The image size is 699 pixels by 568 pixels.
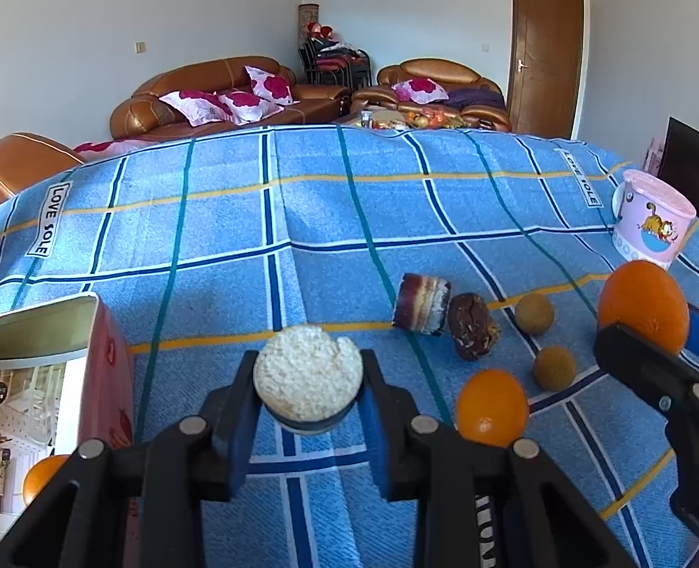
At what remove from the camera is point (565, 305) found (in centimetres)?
22.1

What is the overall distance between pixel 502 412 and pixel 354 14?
4.46 meters

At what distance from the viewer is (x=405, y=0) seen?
2.92 metres

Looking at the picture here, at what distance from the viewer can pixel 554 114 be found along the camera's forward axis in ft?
10.52

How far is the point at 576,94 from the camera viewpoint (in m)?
2.93

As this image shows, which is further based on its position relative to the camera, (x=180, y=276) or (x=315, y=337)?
(x=180, y=276)

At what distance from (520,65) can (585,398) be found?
4.25 metres

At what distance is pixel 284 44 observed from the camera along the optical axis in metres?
3.20

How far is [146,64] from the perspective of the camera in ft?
6.04

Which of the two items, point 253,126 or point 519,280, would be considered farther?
point 253,126

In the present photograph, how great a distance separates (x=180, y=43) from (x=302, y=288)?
2972 mm

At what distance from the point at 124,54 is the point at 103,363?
105.09 inches

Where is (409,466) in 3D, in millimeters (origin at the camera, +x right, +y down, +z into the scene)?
(15, 43, 72)

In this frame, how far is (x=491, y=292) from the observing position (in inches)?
9.12

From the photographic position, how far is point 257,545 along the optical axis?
104mm

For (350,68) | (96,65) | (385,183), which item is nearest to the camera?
(385,183)

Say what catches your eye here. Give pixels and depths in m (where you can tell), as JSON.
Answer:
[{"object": "white-topped round cake", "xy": [308, 378], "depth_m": 0.097}, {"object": "open tin", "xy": [4, 339]}, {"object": "blue checked cloth", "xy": [318, 227], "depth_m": 0.270}]

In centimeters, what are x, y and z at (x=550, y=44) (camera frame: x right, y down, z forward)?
(241.8, -266.0, 269.8)
